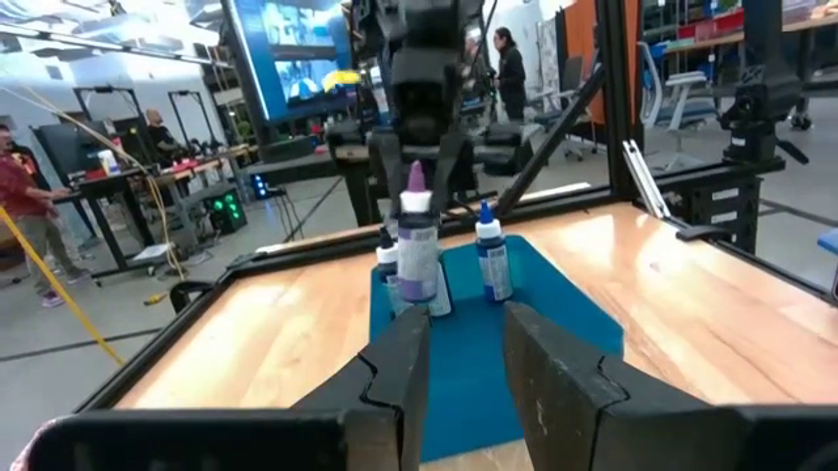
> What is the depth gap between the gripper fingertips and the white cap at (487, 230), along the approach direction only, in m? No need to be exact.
0.36 m
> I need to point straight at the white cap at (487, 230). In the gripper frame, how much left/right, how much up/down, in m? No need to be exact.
Right: 0.06 m / down: 0.10 m
